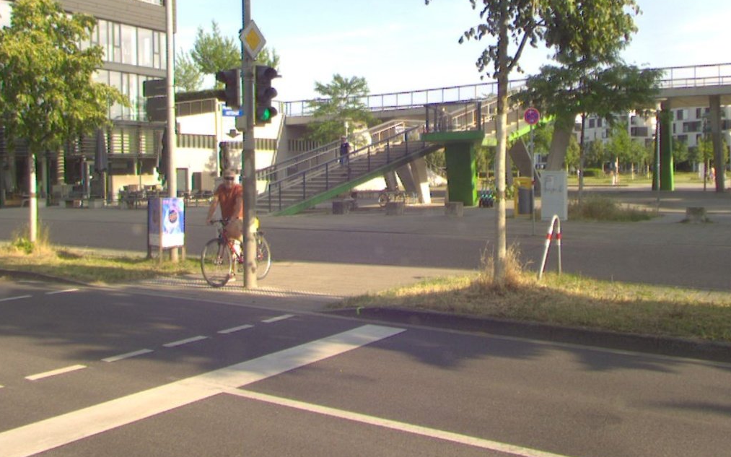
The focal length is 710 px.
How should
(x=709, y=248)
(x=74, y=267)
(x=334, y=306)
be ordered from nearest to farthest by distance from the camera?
(x=334, y=306) → (x=74, y=267) → (x=709, y=248)

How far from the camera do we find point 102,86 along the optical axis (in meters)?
14.3

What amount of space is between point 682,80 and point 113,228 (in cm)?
3373

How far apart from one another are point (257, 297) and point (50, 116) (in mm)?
5901

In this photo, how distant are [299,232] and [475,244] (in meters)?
6.15

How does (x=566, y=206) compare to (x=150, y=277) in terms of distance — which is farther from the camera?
(x=566, y=206)

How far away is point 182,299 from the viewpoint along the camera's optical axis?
9.48m

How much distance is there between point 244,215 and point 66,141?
4.41 m

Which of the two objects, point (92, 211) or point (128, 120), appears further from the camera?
point (128, 120)

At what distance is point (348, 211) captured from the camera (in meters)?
27.5

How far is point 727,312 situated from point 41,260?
1131 cm

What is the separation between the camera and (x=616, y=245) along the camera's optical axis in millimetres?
16464

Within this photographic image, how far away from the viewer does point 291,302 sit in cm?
926

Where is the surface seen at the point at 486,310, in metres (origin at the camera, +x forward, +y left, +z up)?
(7.85, -1.32, -0.85)

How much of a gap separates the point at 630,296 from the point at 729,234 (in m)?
10.0

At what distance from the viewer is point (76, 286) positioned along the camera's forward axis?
35.2 ft

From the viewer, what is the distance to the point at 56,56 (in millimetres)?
12967

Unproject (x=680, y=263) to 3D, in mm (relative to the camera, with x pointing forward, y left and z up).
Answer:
(13641, -6011, -623)

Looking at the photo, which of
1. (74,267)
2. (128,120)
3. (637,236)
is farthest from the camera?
(128,120)

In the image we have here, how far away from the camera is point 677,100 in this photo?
43.7 meters

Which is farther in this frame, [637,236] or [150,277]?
[637,236]

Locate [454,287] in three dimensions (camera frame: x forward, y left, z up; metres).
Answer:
(9.65, -1.21, -0.76)

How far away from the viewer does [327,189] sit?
29.6 m
